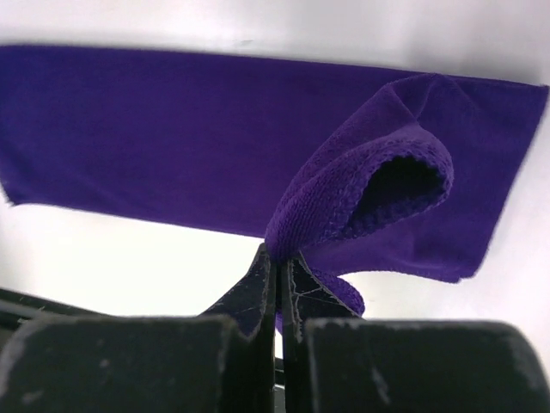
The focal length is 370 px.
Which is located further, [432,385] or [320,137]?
[320,137]

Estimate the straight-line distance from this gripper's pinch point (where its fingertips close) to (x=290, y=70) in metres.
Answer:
0.16

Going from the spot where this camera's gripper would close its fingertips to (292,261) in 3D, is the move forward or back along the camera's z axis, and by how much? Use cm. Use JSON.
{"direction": "back", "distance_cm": 3.1}

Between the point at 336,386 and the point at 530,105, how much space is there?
0.912 feet

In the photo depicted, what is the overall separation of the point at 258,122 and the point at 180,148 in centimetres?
7.0

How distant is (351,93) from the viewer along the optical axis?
261 millimetres

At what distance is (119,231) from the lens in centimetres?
36.4

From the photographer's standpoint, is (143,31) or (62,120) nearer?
(143,31)

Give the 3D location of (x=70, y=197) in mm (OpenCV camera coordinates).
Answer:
(-192, -9, 353)

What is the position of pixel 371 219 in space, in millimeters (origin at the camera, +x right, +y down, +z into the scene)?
(42, 6, 160)

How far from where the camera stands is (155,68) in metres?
0.28

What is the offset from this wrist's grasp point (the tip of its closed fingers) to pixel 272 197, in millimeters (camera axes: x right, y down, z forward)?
(-3, -25, 160)

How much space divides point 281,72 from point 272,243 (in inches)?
6.69

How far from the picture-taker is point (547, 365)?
0.34 m

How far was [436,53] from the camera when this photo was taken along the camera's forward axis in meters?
0.24

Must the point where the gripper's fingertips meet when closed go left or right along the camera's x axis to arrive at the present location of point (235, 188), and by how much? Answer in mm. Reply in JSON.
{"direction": "left", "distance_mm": 34}

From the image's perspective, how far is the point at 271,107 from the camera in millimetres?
276

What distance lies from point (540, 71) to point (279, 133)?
17.8 cm

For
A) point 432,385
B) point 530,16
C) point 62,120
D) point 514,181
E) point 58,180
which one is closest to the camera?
point 432,385

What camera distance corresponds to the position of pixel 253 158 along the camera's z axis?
297mm

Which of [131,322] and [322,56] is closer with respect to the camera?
[131,322]

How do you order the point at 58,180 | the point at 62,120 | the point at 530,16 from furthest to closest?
the point at 58,180 > the point at 62,120 > the point at 530,16

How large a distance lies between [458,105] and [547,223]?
4.81 inches

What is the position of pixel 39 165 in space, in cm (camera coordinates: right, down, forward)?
(-21.6, -3.7, 34.2)

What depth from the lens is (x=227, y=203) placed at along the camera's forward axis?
320 millimetres

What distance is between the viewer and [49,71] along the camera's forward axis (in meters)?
0.30

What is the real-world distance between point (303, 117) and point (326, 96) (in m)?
0.02
